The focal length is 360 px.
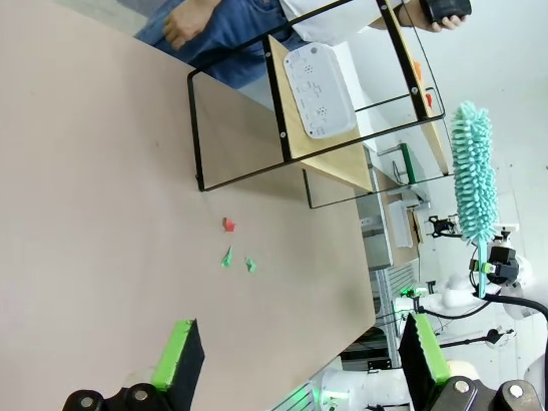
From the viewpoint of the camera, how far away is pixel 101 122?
1.327 ft

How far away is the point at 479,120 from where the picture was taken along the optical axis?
1.982 ft

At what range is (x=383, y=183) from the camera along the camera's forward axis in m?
2.17

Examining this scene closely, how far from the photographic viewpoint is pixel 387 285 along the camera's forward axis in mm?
2020

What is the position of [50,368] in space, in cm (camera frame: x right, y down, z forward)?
(-21.3, 15.3, 27.4)

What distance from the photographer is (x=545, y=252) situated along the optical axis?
270.6 centimetres

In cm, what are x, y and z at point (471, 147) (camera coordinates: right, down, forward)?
(37.3, -11.2, 61.2)

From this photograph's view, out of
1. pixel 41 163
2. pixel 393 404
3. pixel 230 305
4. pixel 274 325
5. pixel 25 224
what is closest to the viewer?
pixel 25 224

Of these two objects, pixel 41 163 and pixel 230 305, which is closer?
pixel 41 163

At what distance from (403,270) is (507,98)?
2.14 m

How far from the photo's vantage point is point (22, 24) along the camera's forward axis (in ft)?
1.04

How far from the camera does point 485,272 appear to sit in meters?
0.68

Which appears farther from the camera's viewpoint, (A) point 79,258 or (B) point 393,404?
(B) point 393,404

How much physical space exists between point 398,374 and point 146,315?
821 millimetres

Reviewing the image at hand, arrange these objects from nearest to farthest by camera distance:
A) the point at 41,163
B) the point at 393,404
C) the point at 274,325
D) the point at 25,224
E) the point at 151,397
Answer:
the point at 151,397 < the point at 25,224 < the point at 41,163 < the point at 274,325 < the point at 393,404

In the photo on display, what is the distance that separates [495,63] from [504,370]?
284.2 cm

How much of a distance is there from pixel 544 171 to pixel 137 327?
366.6 cm

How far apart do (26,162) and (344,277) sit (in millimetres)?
850

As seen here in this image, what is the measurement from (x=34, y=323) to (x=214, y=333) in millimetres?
268

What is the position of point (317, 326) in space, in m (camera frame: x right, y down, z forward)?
(0.097, 0.268, 0.775)

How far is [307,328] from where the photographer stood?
73.2 centimetres

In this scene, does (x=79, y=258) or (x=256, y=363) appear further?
(x=256, y=363)

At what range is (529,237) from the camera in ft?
9.23
